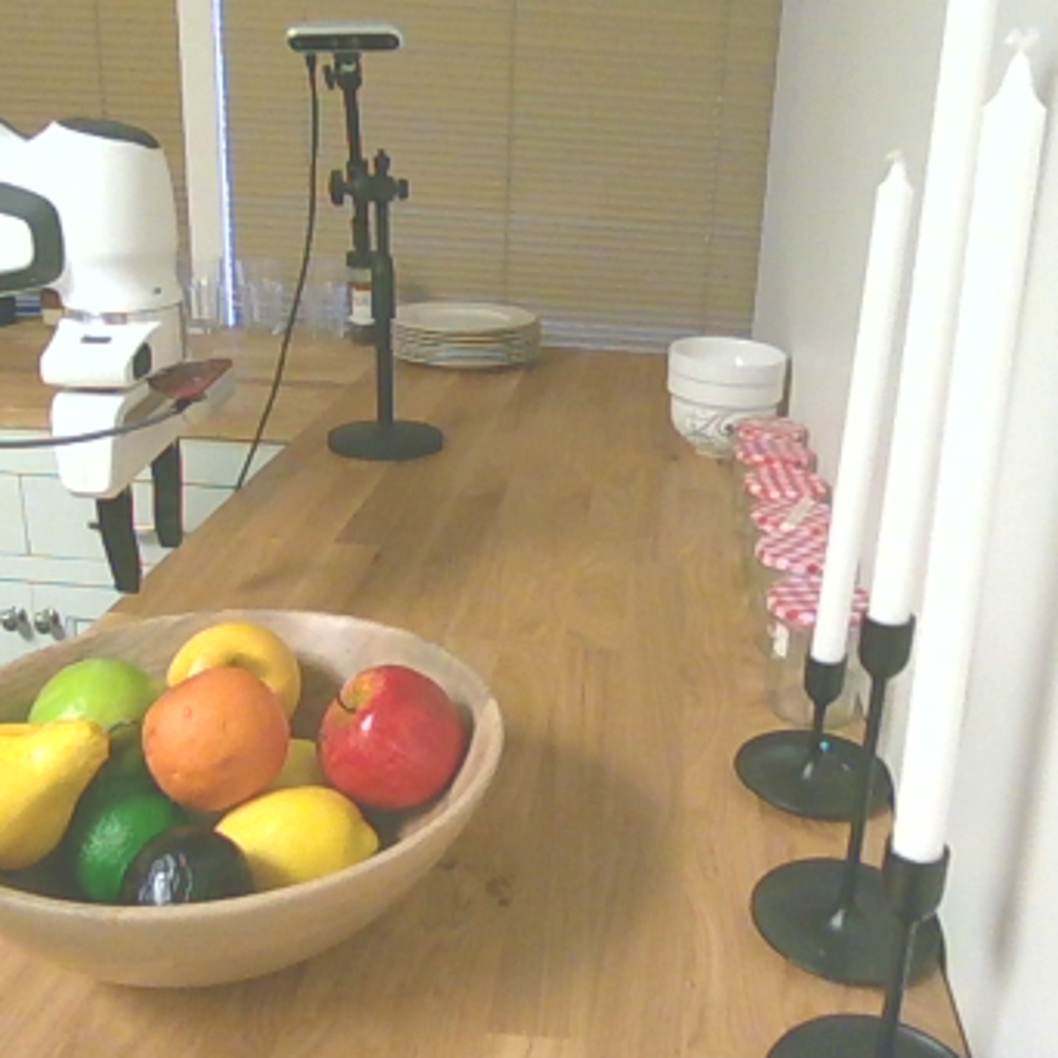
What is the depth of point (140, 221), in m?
0.86
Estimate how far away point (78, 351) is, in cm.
86.1
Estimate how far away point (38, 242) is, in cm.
85.1
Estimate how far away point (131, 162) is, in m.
0.85
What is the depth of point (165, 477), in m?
1.01
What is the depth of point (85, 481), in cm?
86.3
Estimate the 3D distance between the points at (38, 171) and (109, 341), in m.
0.12
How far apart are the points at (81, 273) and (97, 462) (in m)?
0.14
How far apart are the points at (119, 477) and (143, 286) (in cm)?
14.1
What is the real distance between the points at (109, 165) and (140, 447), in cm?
20.7
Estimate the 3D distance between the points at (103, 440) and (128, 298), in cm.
10.7
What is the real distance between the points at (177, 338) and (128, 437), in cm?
8.4
